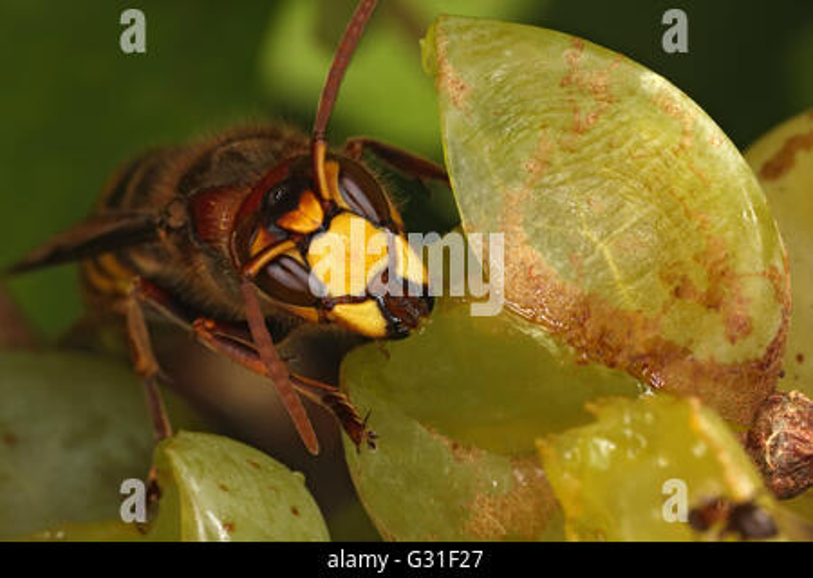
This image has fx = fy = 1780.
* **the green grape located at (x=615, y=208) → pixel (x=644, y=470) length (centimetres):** 0.9
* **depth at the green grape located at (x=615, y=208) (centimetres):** 5.7
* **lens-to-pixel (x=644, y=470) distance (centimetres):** 5.3
